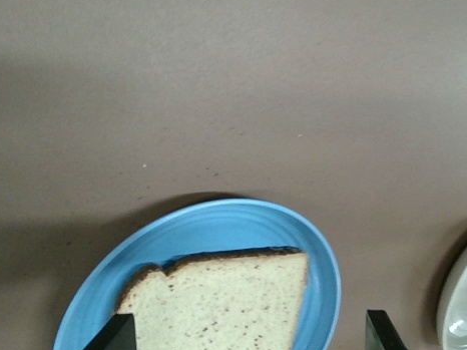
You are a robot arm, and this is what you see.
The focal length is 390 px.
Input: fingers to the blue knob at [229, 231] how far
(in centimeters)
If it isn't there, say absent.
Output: absent
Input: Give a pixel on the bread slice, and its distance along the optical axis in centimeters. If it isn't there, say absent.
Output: [219, 321], 26.4 centimeters
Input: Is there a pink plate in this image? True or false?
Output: false
